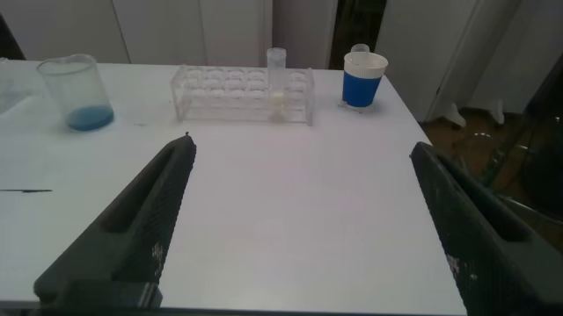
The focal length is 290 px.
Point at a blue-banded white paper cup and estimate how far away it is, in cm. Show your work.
Pixel: (364, 62)
Edge pixels: (348, 105), (369, 52)
Apparent size = √((369 - 348)² + (105 - 52)²) = 57 px
Physical size ≈ 10.0 cm
Depth = focal length · physical size / apparent size = 290 · 10.0 / 57 = 50.9 cm
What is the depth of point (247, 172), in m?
0.409
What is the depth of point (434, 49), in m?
1.435
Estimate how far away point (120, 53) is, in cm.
138.7
